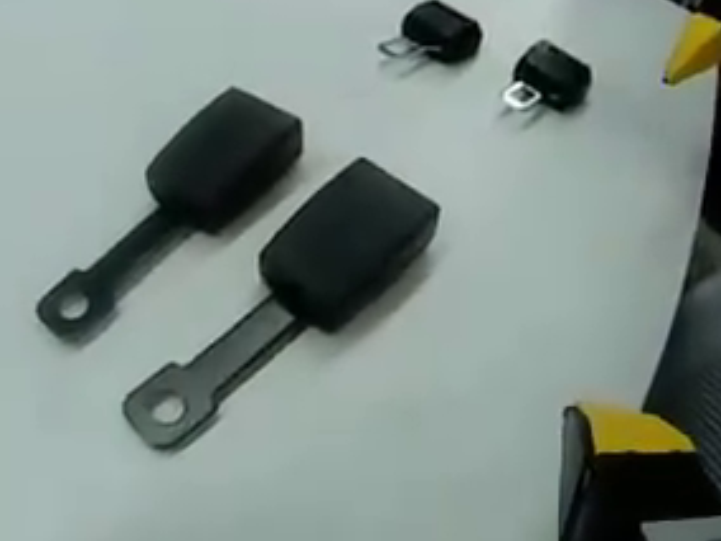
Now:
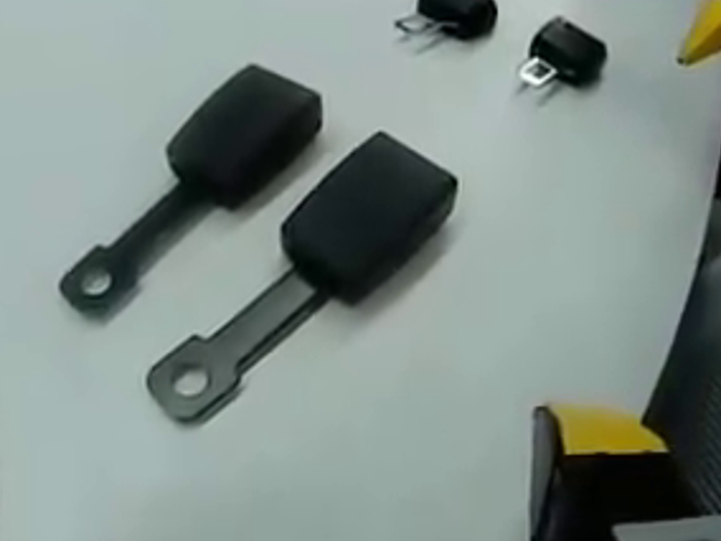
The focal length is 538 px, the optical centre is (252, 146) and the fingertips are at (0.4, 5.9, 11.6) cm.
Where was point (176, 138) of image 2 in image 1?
[155, 161]
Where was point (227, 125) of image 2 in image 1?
[206, 149]
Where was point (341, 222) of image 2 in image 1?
[321, 249]
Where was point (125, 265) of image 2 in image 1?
[103, 289]
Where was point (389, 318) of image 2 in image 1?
[369, 346]
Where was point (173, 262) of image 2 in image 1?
[151, 287]
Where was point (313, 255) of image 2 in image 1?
[292, 282]
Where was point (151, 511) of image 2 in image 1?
[127, 536]
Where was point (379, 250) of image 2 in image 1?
[359, 277]
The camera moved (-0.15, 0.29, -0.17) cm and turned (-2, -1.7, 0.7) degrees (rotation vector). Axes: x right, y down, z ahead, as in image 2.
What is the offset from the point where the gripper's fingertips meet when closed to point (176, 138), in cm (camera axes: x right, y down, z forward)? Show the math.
In image 1: (155, 161)
Lens distortion: small
Without the rotation = (155, 161) rotated by (2, 1.7, -0.7) degrees = (172, 143)
Shift in y = 143 - 138 = 5 px, too small to triangulate
Depth ≈ 25.5 cm
Right of the camera = (x - centre x) · depth / focal length = (176 - 252) · 25.5 / 538 = -3.6 cm
Down from the camera = (y - centre y) · depth / focal length = (138 - 146) · 25.5 / 538 = -0.4 cm
From the fingertips = (right, down, depth) - fingertips = (-3.6, -0.4, 25.5) - (0.4, 5.9, 11.6) = (-4.0, -6.3, 13.9) cm
Between the fingers? no
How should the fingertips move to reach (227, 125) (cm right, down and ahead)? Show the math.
In image 1: (206, 149)
Lens distortion: small
Without the rotation = (206, 149) rotated by (2, 1.7, -0.7) degrees = (222, 131)
Shift in y = 131 - 125 = 6 px, too small to triangulate
Depth ≈ 25.0 cm
Right of the camera = (x - centre x) · depth / focal length = (227 - 252) · 25.0 / 538 = -1.2 cm
Down from the camera = (y - centre y) · depth / focal length = (125 - 146) · 25.0 / 538 = -1.0 cm
From the fingertips = (right, down, depth) - fingertips = (-1.2, -1.0, 25.0) - (0.4, 5.9, 11.6) = (-1.6, -6.9, 13.4) cm
Between the fingers? no
